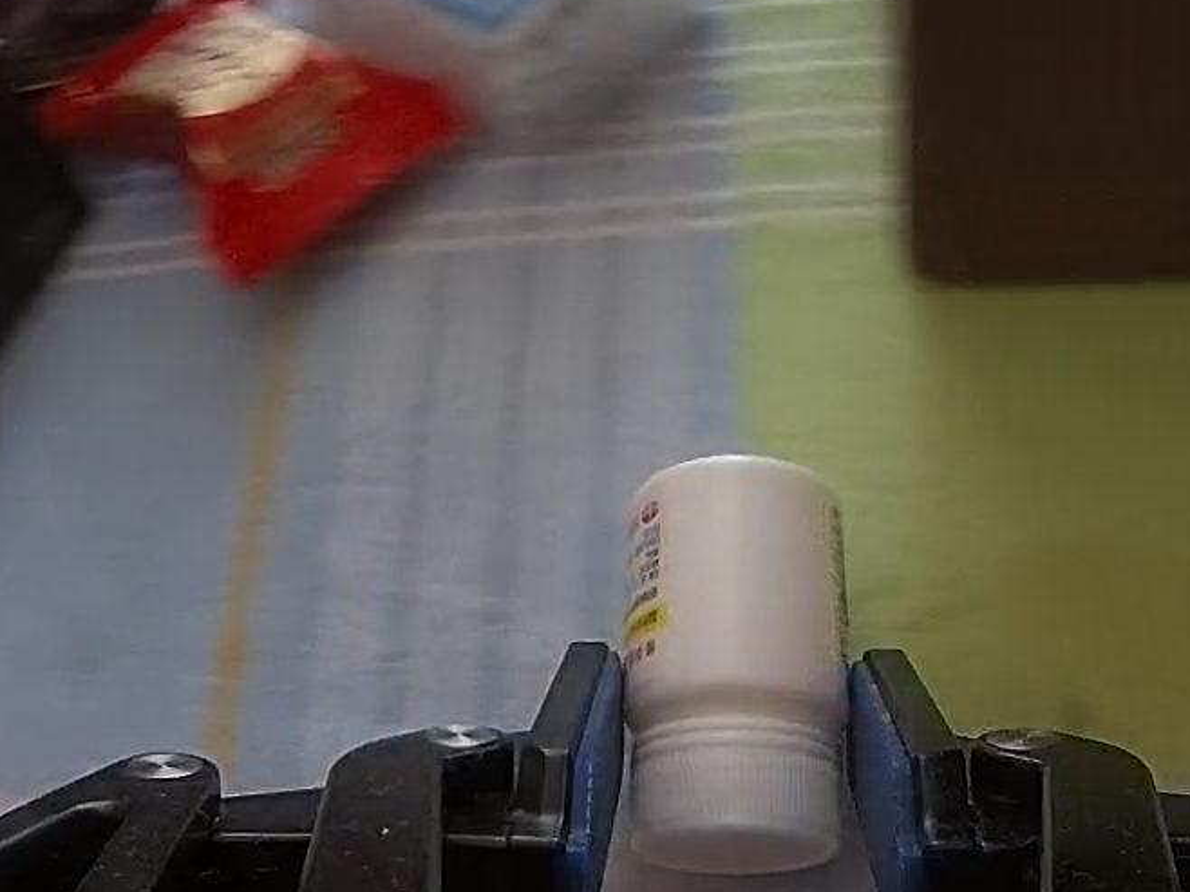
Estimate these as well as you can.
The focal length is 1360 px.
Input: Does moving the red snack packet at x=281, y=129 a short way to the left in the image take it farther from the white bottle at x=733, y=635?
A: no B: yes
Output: B
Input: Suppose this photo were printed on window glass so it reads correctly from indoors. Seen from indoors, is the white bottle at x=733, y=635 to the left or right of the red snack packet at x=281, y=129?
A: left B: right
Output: B
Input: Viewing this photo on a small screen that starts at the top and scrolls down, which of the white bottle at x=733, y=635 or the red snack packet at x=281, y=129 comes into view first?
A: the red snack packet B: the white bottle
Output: A
